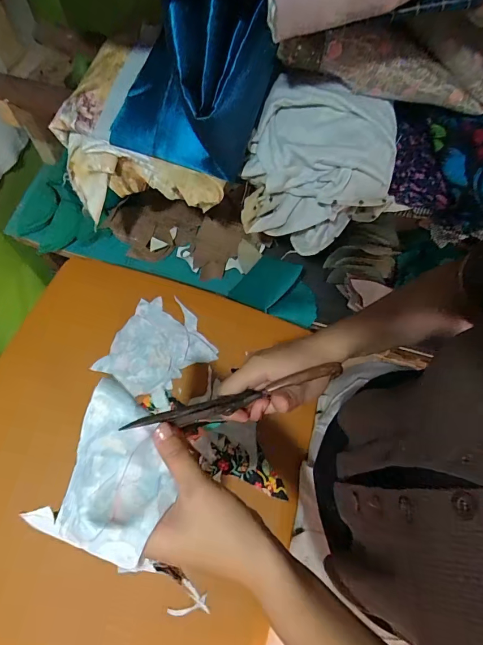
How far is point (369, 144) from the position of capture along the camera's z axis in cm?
44.9

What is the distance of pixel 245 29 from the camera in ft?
1.222

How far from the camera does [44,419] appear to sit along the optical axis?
18.26 inches

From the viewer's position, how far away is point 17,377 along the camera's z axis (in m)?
0.462

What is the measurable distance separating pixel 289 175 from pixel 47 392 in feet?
1.364

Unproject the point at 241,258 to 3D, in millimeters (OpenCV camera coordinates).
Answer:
(-1, -125, 736)

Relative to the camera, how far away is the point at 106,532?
237mm

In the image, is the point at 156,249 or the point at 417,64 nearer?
the point at 417,64

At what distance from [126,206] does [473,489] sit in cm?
71.4

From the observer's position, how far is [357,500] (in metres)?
0.321

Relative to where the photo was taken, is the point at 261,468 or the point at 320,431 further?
the point at 261,468

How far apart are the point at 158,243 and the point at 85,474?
1.807 ft

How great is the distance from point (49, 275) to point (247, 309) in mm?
638

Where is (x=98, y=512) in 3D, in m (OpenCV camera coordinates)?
(-0.093, 0.122, 0.243)

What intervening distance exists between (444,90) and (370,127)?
0.288ft

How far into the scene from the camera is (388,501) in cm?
26.9

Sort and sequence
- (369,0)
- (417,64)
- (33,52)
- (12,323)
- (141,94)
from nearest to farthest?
(369,0) → (417,64) → (141,94) → (33,52) → (12,323)

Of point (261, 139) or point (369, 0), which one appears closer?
point (369, 0)

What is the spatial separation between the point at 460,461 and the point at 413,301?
20.1cm

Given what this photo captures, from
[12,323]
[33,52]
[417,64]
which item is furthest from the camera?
[12,323]

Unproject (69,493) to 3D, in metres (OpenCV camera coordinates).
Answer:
(-0.118, 0.116, 0.256)

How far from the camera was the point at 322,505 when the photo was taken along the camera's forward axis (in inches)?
16.84

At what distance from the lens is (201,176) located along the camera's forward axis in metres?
0.501
